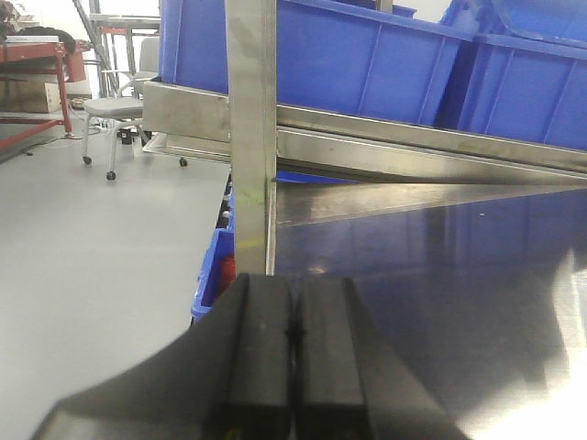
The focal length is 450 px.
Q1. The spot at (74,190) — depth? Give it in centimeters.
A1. roughly 248.4 centimeters

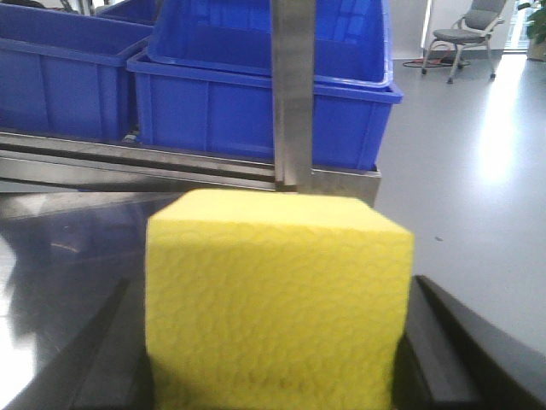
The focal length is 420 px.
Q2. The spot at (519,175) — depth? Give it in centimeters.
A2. roughly 214.8 centimeters

